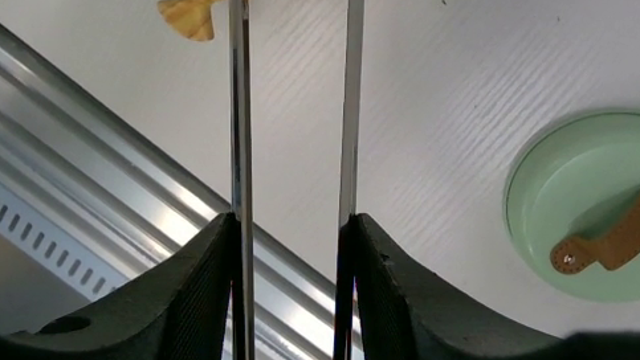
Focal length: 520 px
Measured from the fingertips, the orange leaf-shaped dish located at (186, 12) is 14.1 cm away.
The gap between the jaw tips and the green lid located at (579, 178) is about 19.0 cm.
